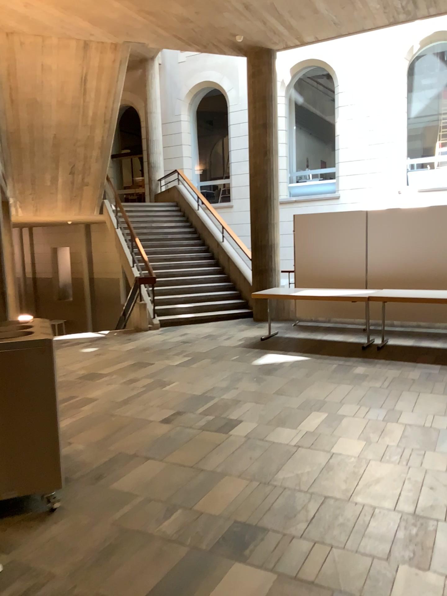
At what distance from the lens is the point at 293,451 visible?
3498mm

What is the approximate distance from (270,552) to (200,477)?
2.82 ft

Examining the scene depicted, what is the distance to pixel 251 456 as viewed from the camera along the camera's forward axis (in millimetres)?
3447

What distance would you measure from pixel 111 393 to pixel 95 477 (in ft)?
5.80

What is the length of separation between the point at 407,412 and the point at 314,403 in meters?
0.79

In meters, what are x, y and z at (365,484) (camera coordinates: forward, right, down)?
(3.01, 0.87, 1.17)

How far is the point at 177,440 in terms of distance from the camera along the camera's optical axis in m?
3.76

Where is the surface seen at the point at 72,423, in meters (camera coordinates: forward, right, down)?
(4.16, -1.27, 1.11)

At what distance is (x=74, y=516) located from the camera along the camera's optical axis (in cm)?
274

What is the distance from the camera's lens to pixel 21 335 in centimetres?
301

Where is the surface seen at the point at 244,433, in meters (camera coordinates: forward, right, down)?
(3.86, 0.17, 1.10)

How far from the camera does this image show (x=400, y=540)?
8.03 feet

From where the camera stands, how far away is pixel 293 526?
2.60 metres

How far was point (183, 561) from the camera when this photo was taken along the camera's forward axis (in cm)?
234

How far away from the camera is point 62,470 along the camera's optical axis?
331 centimetres
